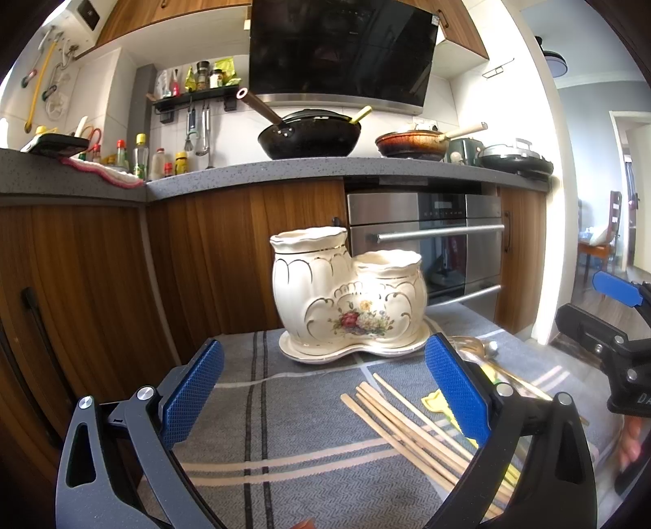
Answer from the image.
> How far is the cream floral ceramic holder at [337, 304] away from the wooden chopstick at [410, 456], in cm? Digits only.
16.0
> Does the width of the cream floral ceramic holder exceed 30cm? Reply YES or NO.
NO
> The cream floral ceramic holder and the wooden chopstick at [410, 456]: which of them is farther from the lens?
cream floral ceramic holder
